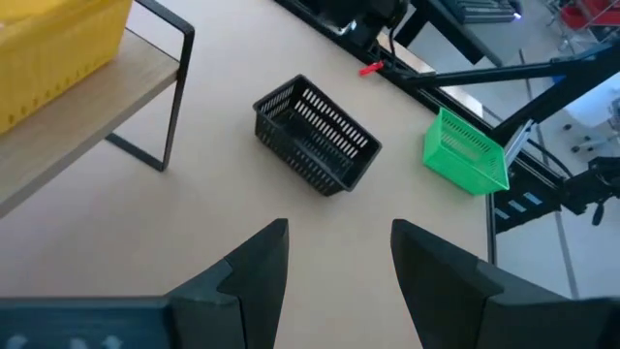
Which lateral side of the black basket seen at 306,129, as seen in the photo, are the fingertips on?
right
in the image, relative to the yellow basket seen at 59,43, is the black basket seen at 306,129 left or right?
right
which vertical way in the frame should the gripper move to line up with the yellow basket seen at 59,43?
up
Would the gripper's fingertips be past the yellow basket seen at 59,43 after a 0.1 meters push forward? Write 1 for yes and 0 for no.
1
